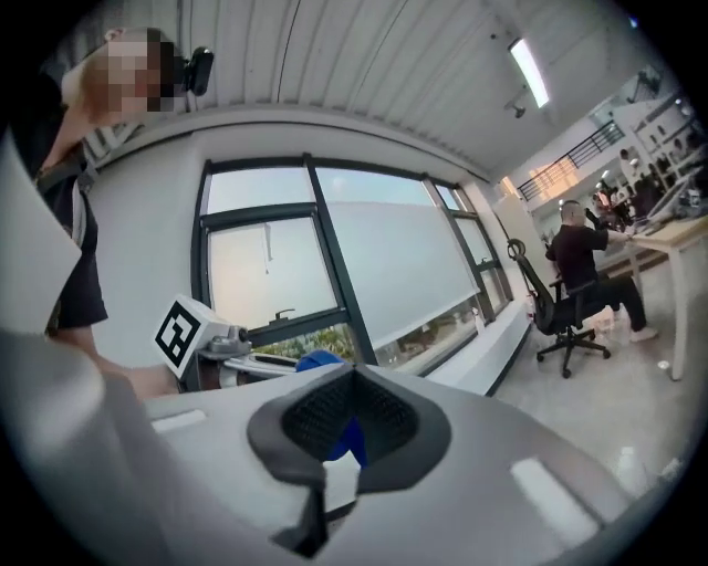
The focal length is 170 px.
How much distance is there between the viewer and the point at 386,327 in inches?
47.23

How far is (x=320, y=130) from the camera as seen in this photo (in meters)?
1.189

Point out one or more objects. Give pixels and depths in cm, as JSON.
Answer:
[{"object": "cloth", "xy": [319, 360], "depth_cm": 14.9}]

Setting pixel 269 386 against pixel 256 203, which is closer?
pixel 269 386

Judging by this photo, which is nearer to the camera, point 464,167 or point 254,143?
point 254,143

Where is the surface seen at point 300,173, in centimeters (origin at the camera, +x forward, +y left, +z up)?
(134.9, 51.7, 103.1)

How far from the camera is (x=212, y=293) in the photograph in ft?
2.761

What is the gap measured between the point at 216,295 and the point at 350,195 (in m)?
1.384

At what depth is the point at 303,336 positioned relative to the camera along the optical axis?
1.013 m

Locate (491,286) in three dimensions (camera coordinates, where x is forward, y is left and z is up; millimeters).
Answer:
(2028, -1962, -48)

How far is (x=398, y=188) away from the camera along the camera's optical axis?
184.5 centimetres

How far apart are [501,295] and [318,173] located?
9.755 ft

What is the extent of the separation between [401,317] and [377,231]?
2.526 ft

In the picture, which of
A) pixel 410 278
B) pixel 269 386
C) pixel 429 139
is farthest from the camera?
pixel 429 139

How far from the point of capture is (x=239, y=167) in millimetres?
1121

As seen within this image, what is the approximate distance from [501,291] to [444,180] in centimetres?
204.1

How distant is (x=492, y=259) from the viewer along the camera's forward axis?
2176 millimetres

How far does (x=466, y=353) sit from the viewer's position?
122.2 cm
